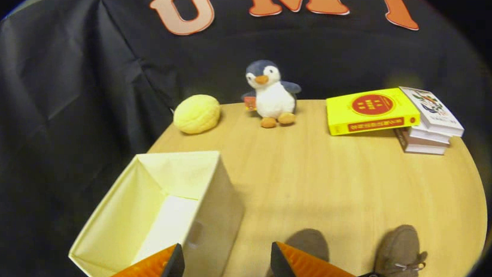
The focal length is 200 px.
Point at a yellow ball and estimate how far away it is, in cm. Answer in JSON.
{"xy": [197, 114], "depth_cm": 58.8}
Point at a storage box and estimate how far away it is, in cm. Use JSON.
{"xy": [169, 213], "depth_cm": 41.5}
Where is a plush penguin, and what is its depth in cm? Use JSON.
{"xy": [272, 94], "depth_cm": 51.4}
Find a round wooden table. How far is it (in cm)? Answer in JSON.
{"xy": [343, 183], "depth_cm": 35.4}
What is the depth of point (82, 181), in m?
0.774
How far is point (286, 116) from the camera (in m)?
0.524
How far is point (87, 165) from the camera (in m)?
0.793
